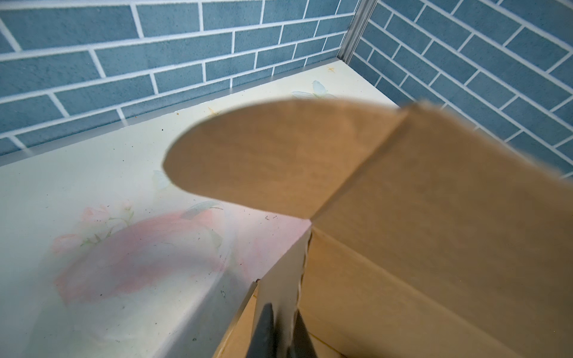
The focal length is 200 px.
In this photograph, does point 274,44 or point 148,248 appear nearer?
point 148,248

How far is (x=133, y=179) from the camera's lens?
27.8 cm

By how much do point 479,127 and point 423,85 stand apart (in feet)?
0.56

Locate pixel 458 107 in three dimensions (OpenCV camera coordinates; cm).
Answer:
(46.5, -21.4, 52.0)

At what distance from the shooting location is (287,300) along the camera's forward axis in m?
0.08

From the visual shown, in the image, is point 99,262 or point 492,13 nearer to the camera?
point 99,262

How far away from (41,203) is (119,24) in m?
0.23

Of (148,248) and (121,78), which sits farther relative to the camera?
(121,78)

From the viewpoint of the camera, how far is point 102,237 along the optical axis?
235 mm

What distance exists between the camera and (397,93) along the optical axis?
1.974ft

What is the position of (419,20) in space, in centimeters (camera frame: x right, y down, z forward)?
(34.9, -40.6, 49.8)

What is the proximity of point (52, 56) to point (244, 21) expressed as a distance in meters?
0.28

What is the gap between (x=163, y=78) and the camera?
13.27 inches

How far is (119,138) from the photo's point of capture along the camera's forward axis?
0.30 metres

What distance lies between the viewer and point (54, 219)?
233mm

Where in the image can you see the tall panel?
(459,186)

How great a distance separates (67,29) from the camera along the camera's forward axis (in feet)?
0.76

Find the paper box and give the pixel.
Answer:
(434, 263)

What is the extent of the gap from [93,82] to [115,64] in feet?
0.12
